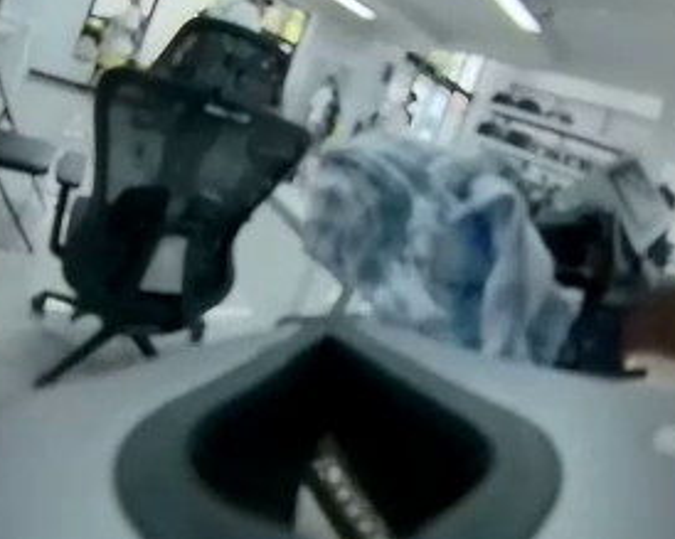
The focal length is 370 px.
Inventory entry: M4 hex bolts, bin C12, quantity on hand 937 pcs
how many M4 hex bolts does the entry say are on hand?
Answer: The entry lists 937 pcs of M4 hex bolts on hand.
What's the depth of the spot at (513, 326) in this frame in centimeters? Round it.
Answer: The depth is 13 cm.
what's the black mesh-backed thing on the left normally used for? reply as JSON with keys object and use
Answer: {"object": "office chair", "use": "sitting at a desk"}
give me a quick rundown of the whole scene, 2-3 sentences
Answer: Bright indoor workspace with white walls, ceiling lights and shelves of items at the back right. A black mesh office chair stands on the left, and a bunched blue and white cloth is in the middle. The foreground is a grey surface with a dark opening, likely part of the gripper.
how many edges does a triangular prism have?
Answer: 9 edges
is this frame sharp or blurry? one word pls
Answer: Blurry
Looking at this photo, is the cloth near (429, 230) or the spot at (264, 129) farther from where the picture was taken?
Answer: The spot at (264, 129) is further.
